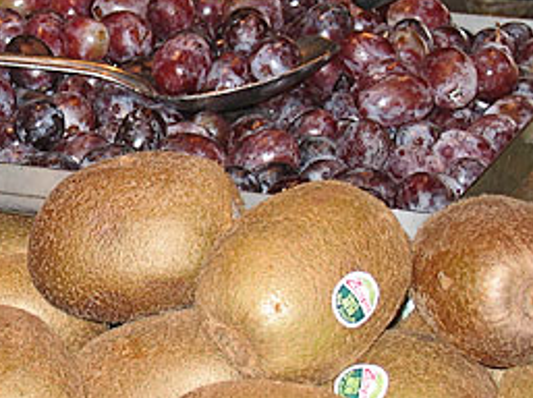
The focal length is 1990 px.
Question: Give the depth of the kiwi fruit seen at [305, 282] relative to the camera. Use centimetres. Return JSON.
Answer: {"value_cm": 57.2}

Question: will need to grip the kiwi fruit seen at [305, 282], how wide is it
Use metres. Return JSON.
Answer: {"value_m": 0.052}

